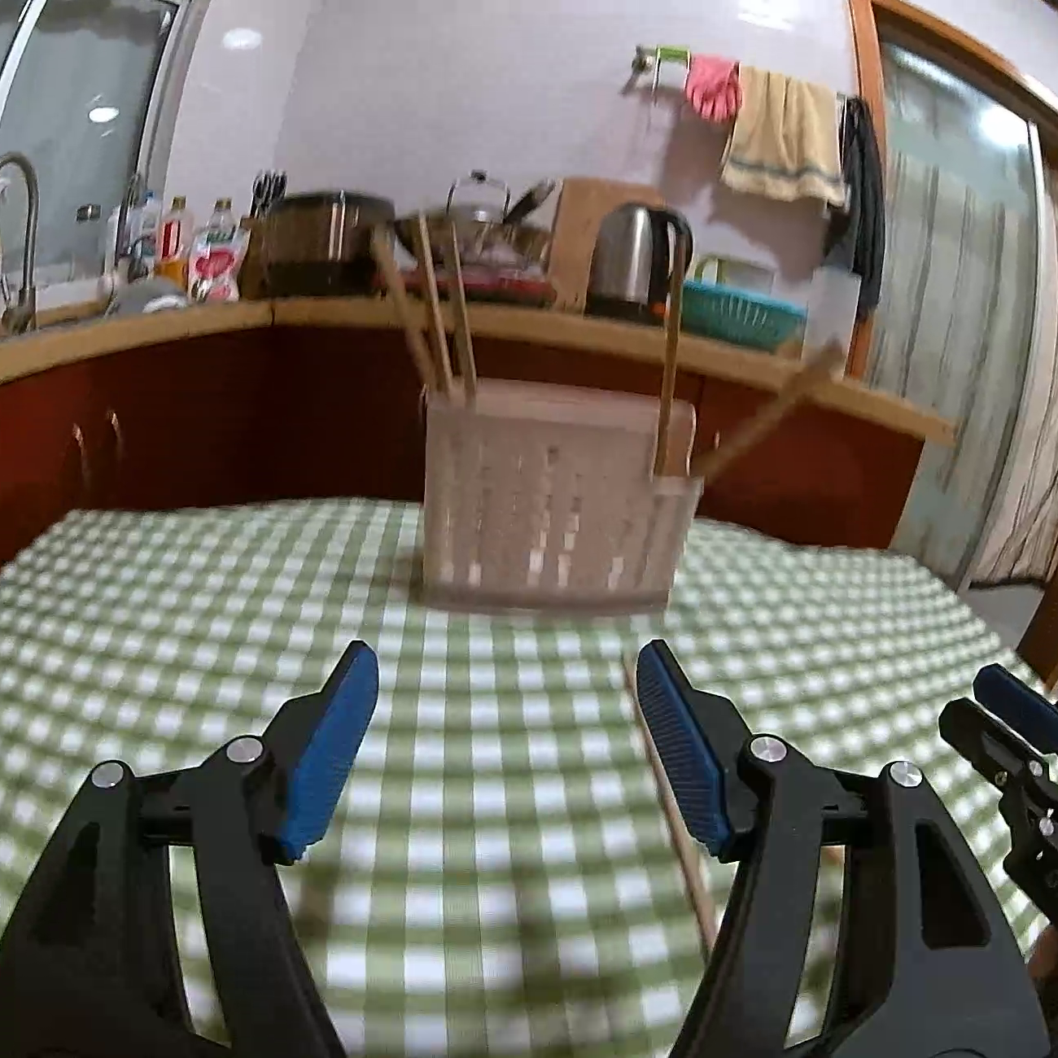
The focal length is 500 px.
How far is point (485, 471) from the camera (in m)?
0.294
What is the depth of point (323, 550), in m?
0.393
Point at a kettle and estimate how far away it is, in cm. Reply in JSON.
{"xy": [632, 259], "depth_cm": 76.4}
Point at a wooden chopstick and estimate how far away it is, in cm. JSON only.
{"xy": [416, 339], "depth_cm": 25.6}
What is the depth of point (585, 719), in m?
0.262
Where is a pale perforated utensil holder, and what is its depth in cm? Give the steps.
Location: (547, 509)
Edge pixels: (425, 493), (698, 500)
Apparent span = √((698 − 425)² + (500 − 493)²) = 273 px
Physical span ≈ 17.8 cm
Distance from the camera = focal length × physical span / apparent span = 500 × 17.8 / 273 = 32.6 cm
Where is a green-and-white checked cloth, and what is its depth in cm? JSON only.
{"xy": [492, 890], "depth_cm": 16.4}
